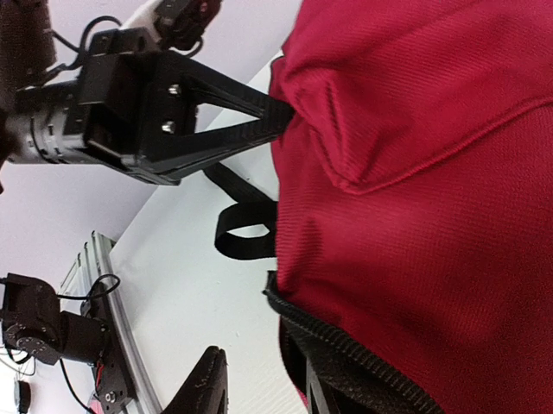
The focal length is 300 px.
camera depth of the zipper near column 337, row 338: 7.4 cm
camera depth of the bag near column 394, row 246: 7.6 cm
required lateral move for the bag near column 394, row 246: Right
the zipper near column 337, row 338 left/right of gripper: Right
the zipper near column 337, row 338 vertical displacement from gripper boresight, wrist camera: Up: 2.3 cm
